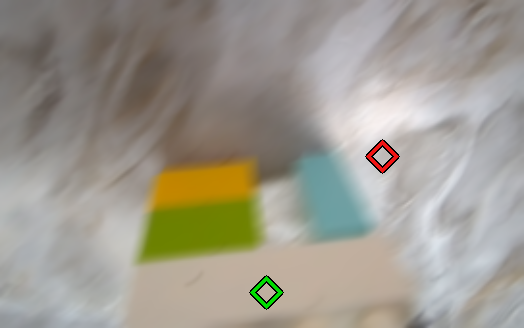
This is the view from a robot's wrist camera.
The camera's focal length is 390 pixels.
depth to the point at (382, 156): 14.0 centimeters
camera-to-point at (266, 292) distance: 8.9 centimeters
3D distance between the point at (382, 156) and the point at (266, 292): 7.2 centimeters
